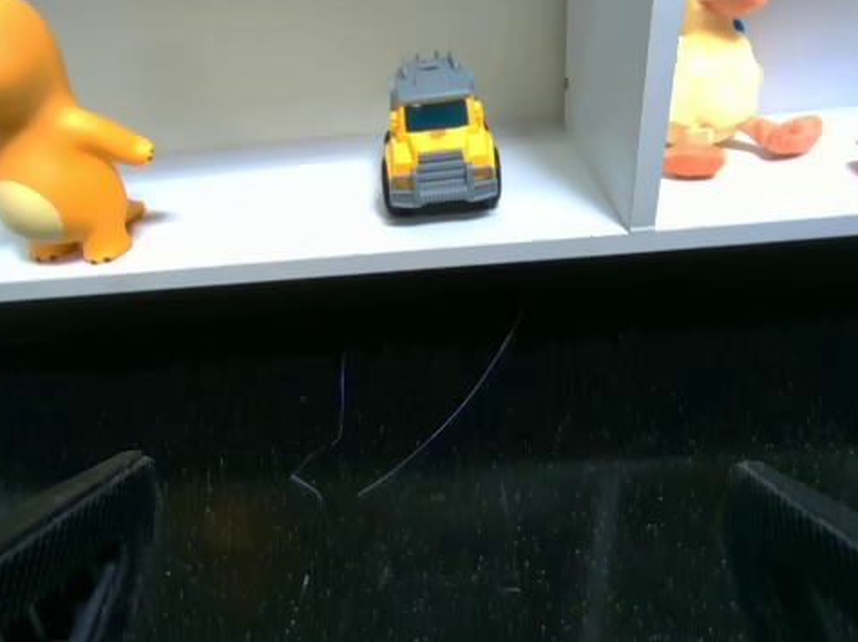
teleop here, will the yellow truck fit between the pads at 10 cm open? (Y/N)
Y

How far off is the yellow truck from whoever took this picture?
29.6 cm

Find the real distance, not the image one, between the yellow truck at (x=442, y=160) and the yellow duck at (x=715, y=71).
17.5 cm

